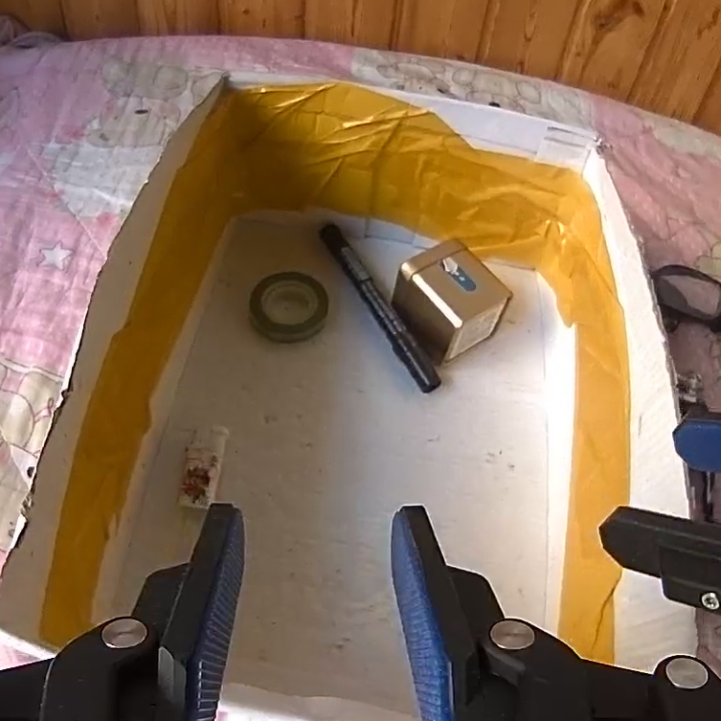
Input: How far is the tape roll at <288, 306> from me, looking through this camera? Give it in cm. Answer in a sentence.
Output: The camera is separated from the tape roll at <288, 306> by 35.4 cm.
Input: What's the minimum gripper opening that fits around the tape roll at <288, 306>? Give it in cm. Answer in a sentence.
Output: The true width of the tape roll at <288, 306> is 4.8 cm.
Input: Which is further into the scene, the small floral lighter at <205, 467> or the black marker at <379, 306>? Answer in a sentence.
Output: Depth comparison of the small floral lighter at <205, 467> and the black marker at <379, 306>: the farther is the black marker.
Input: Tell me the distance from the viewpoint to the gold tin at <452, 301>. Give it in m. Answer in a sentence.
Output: The z-distance from the camera to the gold tin at <452, 301> is 0.311 m.
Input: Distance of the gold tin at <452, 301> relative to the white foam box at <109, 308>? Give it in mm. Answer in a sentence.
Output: The real-world distance between the white foam box at <109, 308> and the gold tin at <452, 301> is approximately 178 mm.
